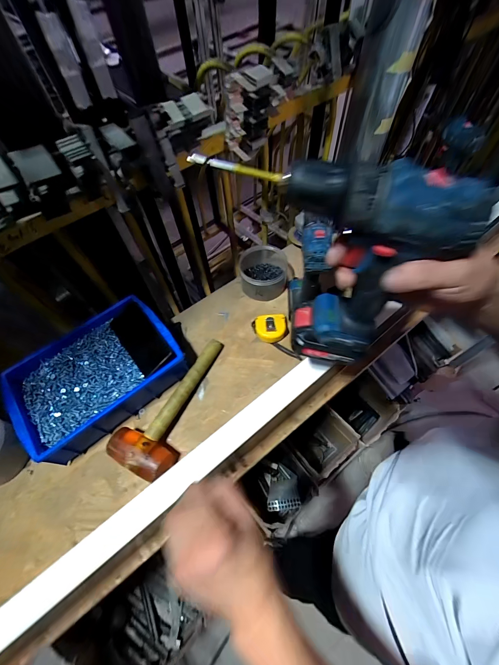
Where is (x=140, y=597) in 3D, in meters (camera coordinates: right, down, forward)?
(-0.330, 0.806, 0.864)

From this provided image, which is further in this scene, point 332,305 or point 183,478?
point 183,478

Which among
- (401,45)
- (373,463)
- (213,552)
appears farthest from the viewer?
(373,463)

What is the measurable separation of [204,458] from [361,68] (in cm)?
85.3

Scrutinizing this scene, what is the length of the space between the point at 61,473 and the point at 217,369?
0.341 metres

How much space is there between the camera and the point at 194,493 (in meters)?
0.320

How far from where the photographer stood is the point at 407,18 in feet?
1.732

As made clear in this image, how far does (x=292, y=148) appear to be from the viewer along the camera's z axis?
1655 mm

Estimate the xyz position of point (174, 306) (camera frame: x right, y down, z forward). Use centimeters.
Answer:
(-25.5, -8.7, 97.1)

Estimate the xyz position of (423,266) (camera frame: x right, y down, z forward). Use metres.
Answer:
(0.147, -0.056, 0.241)

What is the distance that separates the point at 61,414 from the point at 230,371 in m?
0.318

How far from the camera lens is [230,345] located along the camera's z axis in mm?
641

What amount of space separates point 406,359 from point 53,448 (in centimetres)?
106.1

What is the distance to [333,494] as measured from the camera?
1256 millimetres

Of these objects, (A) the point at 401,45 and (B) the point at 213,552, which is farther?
(A) the point at 401,45

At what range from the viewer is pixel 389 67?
0.582 m

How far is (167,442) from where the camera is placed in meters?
0.543

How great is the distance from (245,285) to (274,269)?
0.281 ft

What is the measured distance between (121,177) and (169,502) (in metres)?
0.550

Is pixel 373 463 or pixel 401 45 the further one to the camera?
pixel 373 463

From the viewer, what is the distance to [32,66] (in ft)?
1.657

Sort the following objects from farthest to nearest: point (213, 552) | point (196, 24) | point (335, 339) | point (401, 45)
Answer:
point (196, 24) > point (401, 45) > point (335, 339) > point (213, 552)

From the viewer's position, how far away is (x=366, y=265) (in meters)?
0.260
